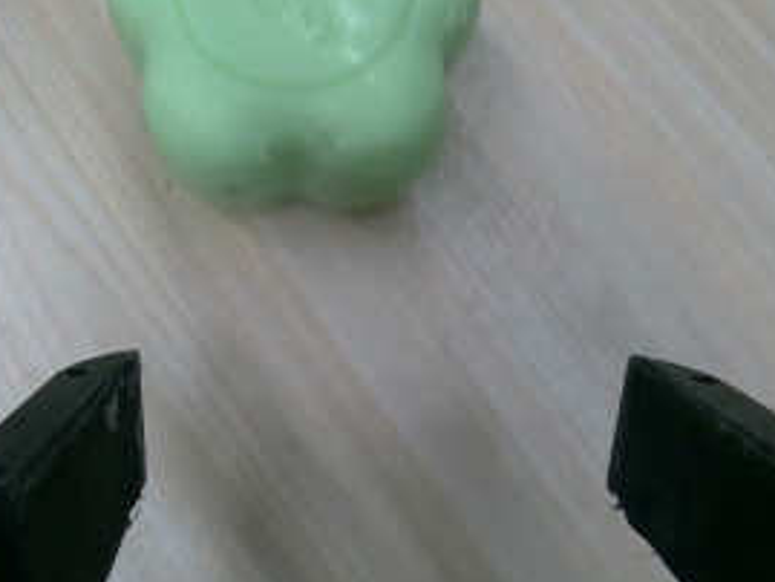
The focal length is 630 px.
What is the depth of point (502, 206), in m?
0.132
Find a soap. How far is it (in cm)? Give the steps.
Position in the image: (298, 82)
Endpoints: (142, 102), (445, 102)
Apparent span = 445 - 142 = 303 px
Real span: about 4.8 cm
Distance from the camera = focal length * real span / apparent span = 630 * 4.8 / 303 = 10.0 cm
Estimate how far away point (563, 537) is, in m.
0.127
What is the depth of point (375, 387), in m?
0.129
